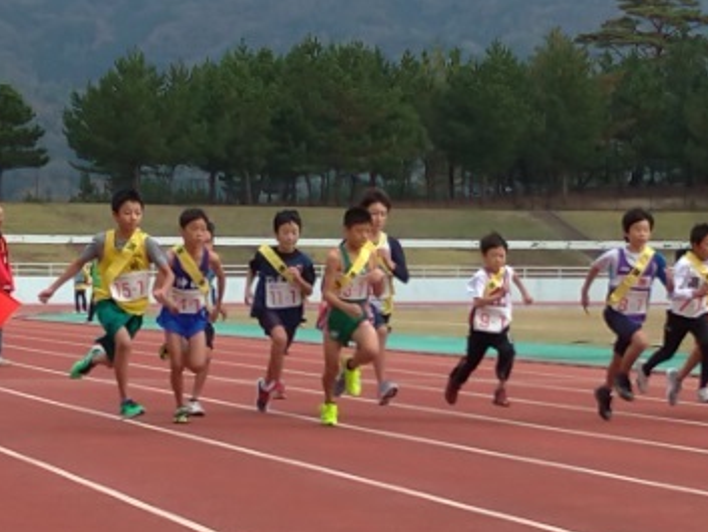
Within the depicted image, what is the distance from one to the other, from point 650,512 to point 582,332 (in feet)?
86.0

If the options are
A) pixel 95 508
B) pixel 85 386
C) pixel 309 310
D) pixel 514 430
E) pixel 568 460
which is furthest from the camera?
pixel 309 310

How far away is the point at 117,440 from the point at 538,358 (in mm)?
13210

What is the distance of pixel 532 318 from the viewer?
44303 mm

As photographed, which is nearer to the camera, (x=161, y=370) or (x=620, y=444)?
(x=620, y=444)

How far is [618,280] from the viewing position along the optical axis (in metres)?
16.5

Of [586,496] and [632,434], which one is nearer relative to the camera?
[586,496]

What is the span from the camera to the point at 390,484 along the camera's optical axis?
11373mm

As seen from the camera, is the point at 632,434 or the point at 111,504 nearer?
the point at 111,504

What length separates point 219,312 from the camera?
52.7 feet

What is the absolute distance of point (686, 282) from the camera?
1717 cm

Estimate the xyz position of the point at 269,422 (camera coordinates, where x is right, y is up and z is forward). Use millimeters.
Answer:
(-669, -1244, 15783)

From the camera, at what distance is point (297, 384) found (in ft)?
68.7

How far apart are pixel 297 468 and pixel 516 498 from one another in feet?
6.22

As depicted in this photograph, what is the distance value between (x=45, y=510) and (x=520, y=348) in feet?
66.4

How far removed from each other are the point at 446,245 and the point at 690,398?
164 feet

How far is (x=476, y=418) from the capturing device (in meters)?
16.4

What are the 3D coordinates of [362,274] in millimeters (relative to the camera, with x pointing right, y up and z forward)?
(63, -63, 15432)

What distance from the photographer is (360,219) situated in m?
15.5

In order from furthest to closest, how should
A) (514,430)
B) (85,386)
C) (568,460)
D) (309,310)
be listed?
1. (309,310)
2. (85,386)
3. (514,430)
4. (568,460)

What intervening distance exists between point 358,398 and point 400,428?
338 cm

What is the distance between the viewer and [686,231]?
79.4 metres

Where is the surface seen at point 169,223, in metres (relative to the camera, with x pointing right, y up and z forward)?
(-7.39, 1.69, 79.63)
